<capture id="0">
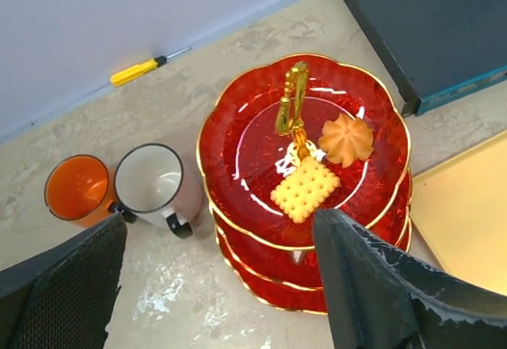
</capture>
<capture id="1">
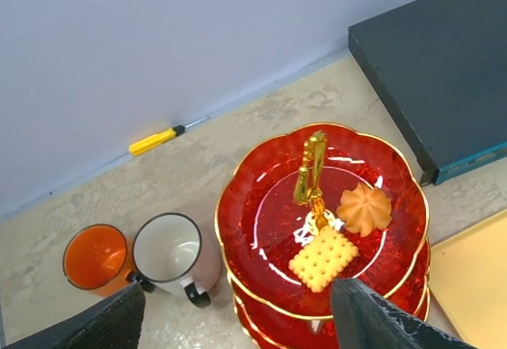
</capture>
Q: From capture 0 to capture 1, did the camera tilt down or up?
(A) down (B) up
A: B
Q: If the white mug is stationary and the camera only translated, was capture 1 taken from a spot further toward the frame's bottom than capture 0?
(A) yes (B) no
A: B
